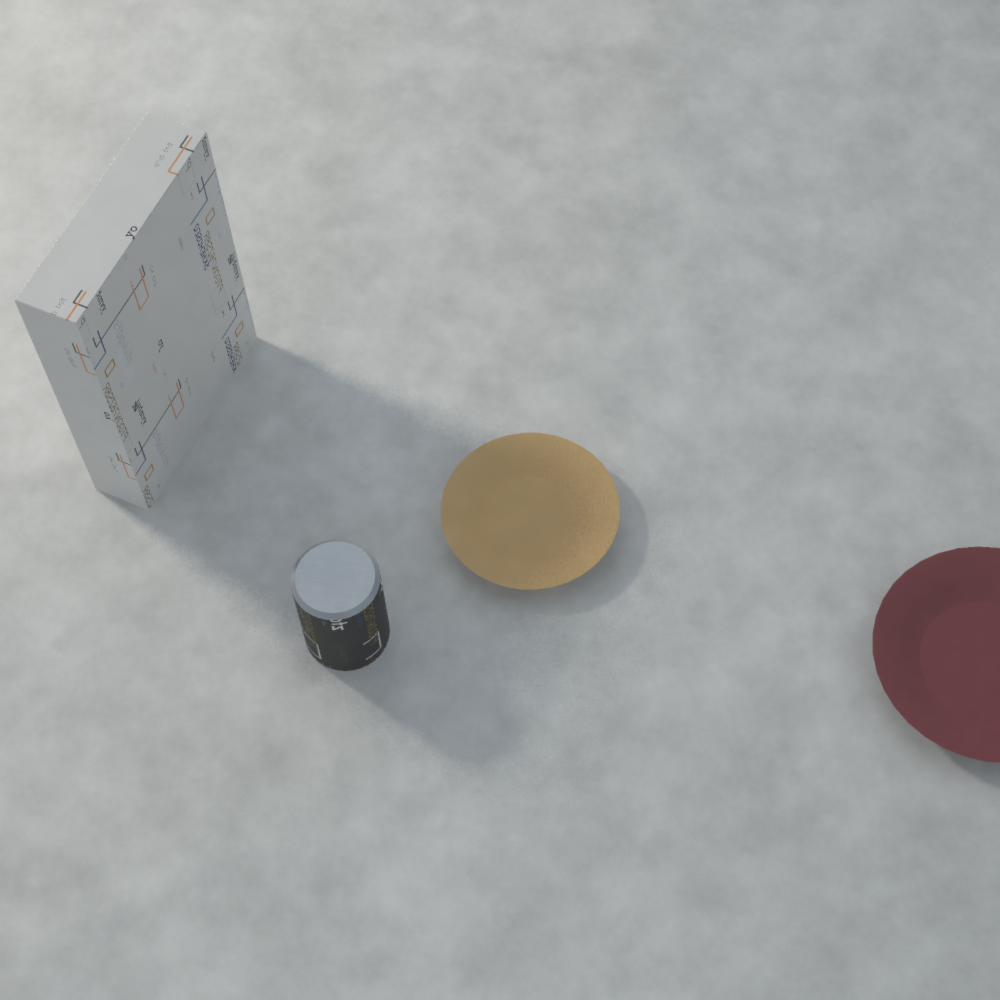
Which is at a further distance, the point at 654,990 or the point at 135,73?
the point at 135,73

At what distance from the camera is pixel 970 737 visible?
156.1 cm

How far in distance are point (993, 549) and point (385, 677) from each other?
539 millimetres

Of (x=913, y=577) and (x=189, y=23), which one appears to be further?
(x=189, y=23)

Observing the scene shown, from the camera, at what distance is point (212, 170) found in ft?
5.152

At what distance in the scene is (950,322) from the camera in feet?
5.840

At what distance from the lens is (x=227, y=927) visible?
1.511 m

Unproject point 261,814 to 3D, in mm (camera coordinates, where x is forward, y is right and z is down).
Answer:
(1557, -198, 261)

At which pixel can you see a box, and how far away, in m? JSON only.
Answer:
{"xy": [142, 310], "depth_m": 1.542}

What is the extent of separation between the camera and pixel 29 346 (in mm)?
1794

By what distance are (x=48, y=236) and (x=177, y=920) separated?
71.5 centimetres

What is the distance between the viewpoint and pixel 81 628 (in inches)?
64.79

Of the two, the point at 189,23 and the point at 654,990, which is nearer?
the point at 654,990

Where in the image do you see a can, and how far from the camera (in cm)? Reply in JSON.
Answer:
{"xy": [341, 604], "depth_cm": 152.8}

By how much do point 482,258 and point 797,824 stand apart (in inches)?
25.01

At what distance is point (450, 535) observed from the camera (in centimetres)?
165.8

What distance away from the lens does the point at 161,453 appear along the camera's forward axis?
1682 mm

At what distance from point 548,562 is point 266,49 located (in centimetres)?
67.7

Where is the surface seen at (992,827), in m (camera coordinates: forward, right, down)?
(1.535, 0.402, 0.268)
